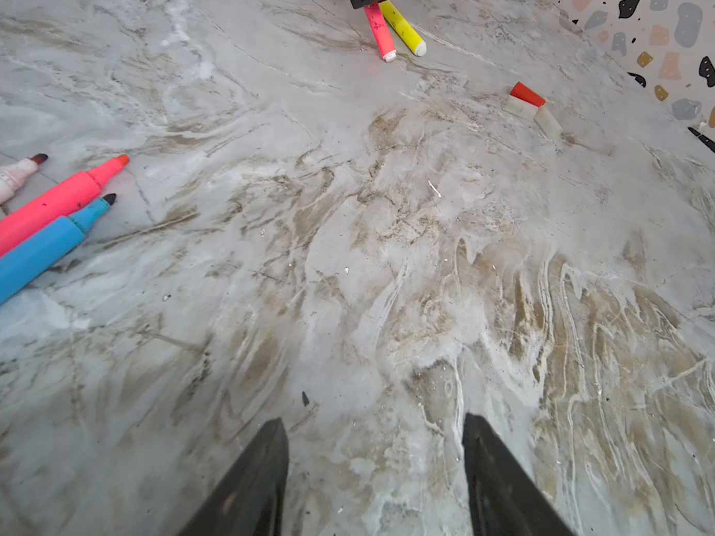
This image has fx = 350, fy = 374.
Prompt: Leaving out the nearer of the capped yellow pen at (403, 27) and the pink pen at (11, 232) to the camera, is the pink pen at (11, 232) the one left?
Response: No.

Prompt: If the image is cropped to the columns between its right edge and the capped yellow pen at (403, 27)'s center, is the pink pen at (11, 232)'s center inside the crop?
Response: No.

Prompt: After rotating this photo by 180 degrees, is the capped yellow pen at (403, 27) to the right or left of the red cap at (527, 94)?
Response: Right.

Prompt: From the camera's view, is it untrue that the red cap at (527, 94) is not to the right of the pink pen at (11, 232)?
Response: Yes.

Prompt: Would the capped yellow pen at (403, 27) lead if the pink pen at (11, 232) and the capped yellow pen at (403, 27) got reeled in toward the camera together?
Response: No.

